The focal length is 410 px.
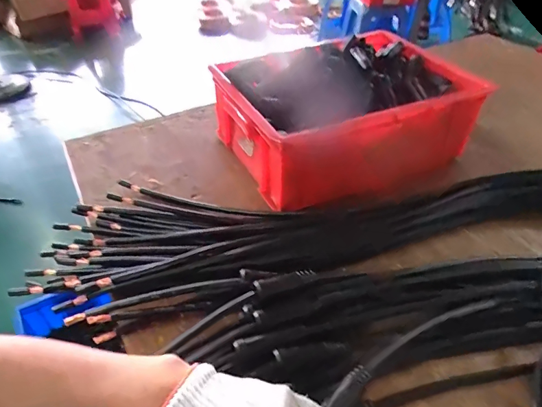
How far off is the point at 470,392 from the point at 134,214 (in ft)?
1.656

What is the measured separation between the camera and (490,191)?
624mm

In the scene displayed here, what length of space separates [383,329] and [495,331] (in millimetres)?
135

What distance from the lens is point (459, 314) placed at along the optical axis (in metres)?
0.485

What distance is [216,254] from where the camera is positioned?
542mm

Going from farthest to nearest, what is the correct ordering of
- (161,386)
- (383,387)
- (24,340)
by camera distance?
(383,387)
(24,340)
(161,386)

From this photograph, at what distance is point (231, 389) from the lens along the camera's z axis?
1.041ft

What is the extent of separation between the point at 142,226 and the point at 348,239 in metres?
0.306

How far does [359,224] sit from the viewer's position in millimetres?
594

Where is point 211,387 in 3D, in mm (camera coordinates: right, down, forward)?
(-46, 143, 313)

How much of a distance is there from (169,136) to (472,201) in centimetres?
57.2

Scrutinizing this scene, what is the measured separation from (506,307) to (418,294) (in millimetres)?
101

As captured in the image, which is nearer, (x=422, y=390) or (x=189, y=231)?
(x=422, y=390)

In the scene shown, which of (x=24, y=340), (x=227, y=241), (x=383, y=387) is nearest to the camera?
(x=24, y=340)

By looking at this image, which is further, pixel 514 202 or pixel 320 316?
pixel 514 202

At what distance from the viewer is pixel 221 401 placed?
0.995 ft

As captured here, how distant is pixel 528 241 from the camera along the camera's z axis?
2.056 ft

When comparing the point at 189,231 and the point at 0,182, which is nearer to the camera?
the point at 189,231

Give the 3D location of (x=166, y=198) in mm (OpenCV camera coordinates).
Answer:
(-173, -8, 673)

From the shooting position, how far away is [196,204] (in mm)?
646

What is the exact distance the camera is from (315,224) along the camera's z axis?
58.5cm

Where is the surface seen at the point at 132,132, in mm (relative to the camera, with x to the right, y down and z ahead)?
(-289, -149, 850)

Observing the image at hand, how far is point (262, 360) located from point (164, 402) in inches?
5.67
